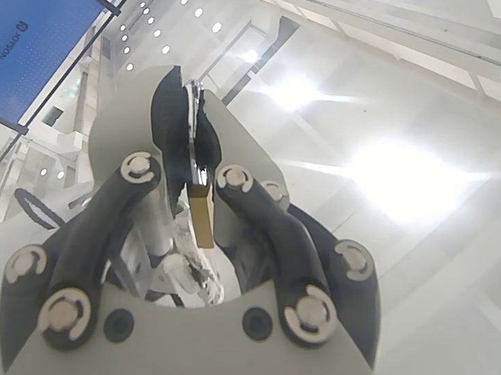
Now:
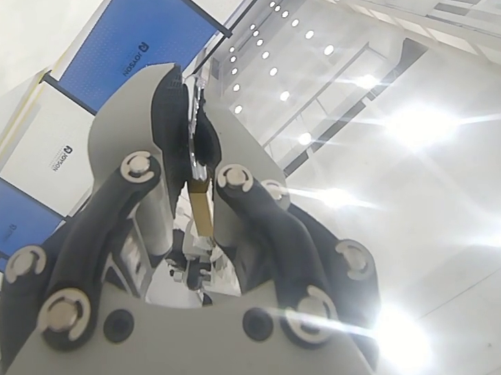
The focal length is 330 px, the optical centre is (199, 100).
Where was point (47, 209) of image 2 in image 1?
out of view
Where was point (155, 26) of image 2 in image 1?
[36, 3]
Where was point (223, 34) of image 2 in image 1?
[111, 12]
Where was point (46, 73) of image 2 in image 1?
out of view
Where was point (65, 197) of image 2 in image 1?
out of view
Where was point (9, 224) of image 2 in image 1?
out of view
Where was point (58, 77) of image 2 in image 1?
out of view
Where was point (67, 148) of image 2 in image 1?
out of view
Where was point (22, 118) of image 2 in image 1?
out of view
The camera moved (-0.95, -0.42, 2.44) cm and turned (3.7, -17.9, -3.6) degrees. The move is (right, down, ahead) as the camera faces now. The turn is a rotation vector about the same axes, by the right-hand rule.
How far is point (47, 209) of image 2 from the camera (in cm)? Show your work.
Match in image 1: out of view, so can't triangulate
Depth ~ 415.6 cm
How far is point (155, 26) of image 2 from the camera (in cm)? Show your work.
Match in image 1: (36, 3)
Lens distortion: small
Corrected for the turn = (36, 3) rotated by (-3.7, 17.9, 3.6) degrees = (157, 28)
Disparity in x = 157 - 155 = 2 px, too small to triangulate
Depth ~ 316.8 cm
